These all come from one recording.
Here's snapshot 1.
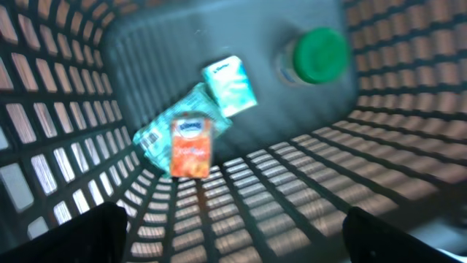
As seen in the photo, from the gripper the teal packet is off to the left.
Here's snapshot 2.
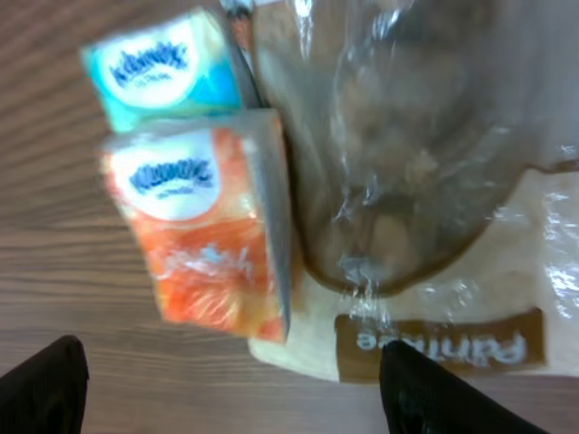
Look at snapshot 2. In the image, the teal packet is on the left.
